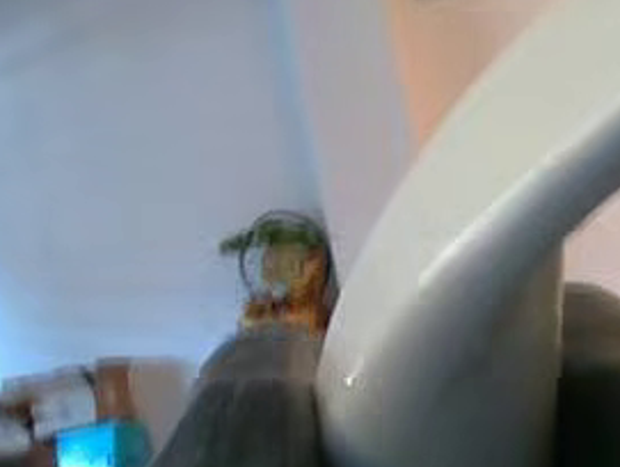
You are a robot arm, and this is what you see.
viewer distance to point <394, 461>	0.067 metres
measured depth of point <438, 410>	0.064 metres
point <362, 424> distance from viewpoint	0.067 metres
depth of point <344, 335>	0.071 metres
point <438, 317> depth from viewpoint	0.062 metres
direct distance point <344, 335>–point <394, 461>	0.010 metres
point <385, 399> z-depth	0.065 metres
